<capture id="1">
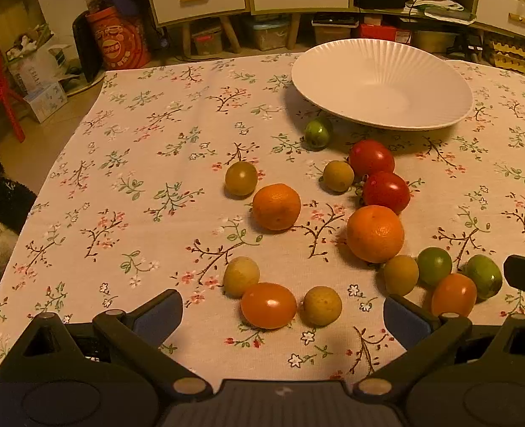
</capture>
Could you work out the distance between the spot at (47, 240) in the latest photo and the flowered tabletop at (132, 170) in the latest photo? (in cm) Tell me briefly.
Roughly 12.2 cm.

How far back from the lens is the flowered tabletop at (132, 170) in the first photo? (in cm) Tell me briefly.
About 31.6 cm from the camera.

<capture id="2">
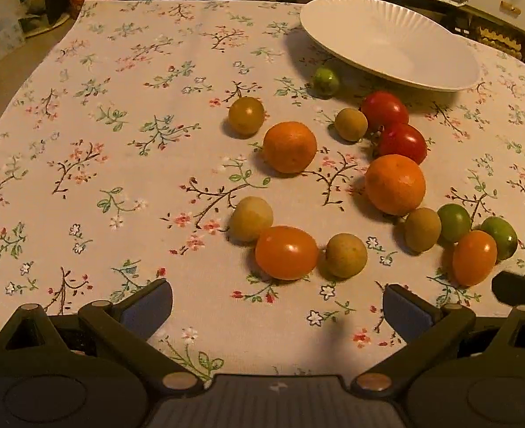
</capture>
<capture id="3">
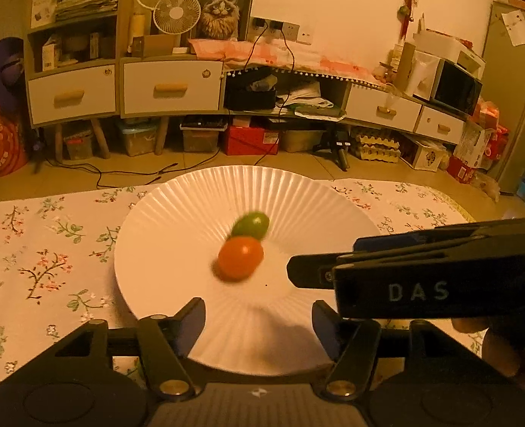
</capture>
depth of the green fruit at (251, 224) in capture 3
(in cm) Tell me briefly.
Approximately 23.4 cm.

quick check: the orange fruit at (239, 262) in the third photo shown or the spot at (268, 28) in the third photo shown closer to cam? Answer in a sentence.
The orange fruit at (239, 262) in the third photo shown is closer.

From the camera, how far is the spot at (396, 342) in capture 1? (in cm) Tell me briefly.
Maybe 18.3 cm.

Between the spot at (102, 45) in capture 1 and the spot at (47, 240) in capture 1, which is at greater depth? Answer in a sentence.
My answer is the spot at (102, 45) in capture 1.

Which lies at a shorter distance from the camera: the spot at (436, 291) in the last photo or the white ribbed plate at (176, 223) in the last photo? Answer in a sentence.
The spot at (436, 291) in the last photo sits closer.

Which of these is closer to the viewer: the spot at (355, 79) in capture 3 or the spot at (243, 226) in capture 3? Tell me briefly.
Should be the spot at (243, 226) in capture 3.

